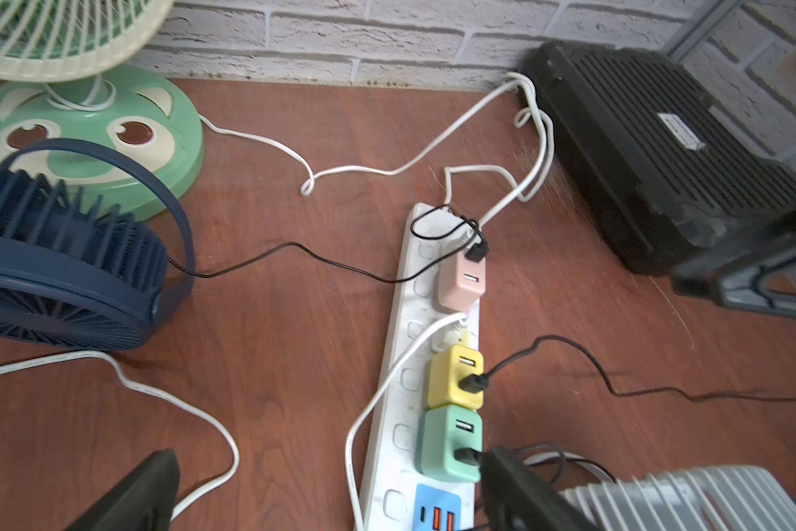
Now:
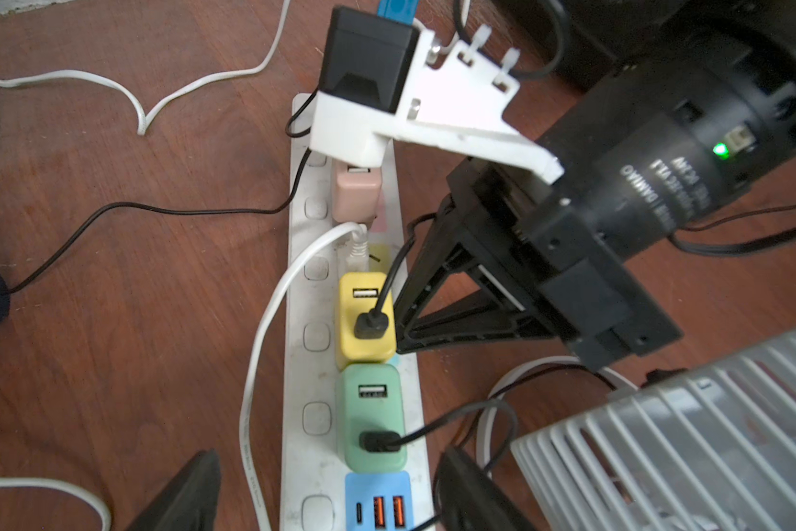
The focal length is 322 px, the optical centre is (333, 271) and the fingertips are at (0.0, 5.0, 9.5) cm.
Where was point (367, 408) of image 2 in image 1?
[461, 435]
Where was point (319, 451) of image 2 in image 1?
[402, 460]
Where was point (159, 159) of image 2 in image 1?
[308, 214]
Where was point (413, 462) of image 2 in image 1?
[466, 492]
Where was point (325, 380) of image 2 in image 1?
[411, 412]
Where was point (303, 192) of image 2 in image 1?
[419, 276]
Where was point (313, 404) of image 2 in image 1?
[402, 426]
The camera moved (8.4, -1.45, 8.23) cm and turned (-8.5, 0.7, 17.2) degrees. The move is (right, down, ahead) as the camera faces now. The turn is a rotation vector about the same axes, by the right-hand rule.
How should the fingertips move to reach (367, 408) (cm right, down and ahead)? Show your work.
Match in image 1: (461, 435)
Lens distortion: small
Corrected for the turn = (461, 435) rotated by (8.5, -0.7, -17.2) degrees = (483, 338)
Disparity in x = 483 - 367 = 116 px
Pixels from centre = 483 - 333 = 150 px
Depth = (focal length * move right - pixels from centre * move ahead) / disparity = (322 * 8.4 - 150 * 8.23) / 116 = (2704.8 - 1234.5) / 116 = 1470.3 / 116 = 12.7 cm
Right of the camera ~ 1.4 cm
Down from the camera ~ 5.1 cm
Offset = (right, down, depth) - fingertips = (1.4, 5.1, 12.7) - (0.0, 5.0, 9.5) = (1.4, 0.1, 3.2) cm
Is that point where the fingertips would close? no
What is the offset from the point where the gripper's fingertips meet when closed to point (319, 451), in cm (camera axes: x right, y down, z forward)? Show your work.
Match in image 1: (402, 460)
Lens distortion: small
Corrected for the turn = (402, 460) rotated by (8.5, -0.7, -17.2) degrees = (436, 375)
Disparity in x = 436 - 319 = 117 px
Pixels from centre = 436 - 333 = 103 px
Depth = (focal length * move right - pixels from centre * move ahead) / disparity = (322 * 8.4 - 103 * 8.23) / 117 = (2704.8 - 847.69) / 117 = 1857.11 / 117 = 15.9 cm
Right of the camera ~ -0.7 cm
Down from the camera ~ 8.3 cm
Offset = (right, down, depth) - fingertips = (-0.7, 8.3, 15.9) - (0.0, 5.0, 9.5) = (-0.7, 3.3, 6.4) cm
Is that point where the fingertips would close? no
